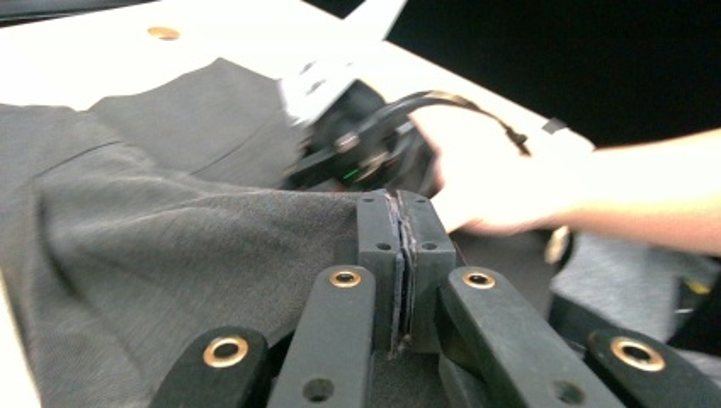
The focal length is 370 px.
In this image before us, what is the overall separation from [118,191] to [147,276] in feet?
0.242

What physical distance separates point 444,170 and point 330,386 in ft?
0.597

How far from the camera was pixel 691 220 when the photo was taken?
23.1 centimetres

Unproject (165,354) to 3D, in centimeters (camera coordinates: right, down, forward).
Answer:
(-10.6, 8.2, 19.9)

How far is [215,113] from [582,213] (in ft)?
1.084

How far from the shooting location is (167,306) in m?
0.211

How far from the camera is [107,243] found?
8.52 inches

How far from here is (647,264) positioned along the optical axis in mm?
1318

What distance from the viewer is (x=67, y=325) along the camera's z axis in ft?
0.663

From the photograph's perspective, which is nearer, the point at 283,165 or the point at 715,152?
the point at 715,152

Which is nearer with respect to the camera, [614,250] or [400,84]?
[400,84]

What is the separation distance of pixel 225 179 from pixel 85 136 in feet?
0.392

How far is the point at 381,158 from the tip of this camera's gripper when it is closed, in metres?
0.111

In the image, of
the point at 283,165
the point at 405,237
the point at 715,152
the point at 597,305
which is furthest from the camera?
the point at 597,305

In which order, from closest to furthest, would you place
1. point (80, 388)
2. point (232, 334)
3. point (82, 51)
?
1. point (232, 334)
2. point (80, 388)
3. point (82, 51)

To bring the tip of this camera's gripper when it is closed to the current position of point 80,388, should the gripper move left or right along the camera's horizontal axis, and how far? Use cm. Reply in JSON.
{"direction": "left", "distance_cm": 15.1}

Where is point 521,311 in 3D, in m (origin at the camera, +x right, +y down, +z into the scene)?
(0.028, 0.019, 0.065)

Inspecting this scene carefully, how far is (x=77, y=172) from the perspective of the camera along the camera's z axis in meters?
0.267

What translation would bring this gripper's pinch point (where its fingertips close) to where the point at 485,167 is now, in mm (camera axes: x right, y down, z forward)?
(66, -30, 111)

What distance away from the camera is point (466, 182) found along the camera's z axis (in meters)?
0.217

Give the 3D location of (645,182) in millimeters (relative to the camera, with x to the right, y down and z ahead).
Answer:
(181, -14, 233)

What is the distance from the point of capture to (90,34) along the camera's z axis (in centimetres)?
42.2

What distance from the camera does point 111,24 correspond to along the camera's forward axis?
44.7 cm

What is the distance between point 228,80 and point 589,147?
1.459 ft

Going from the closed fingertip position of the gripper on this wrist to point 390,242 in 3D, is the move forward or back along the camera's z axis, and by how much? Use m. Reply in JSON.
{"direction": "back", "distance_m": 0.025}

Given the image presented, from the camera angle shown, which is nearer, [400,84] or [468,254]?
[468,254]

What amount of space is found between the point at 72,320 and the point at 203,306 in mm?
72
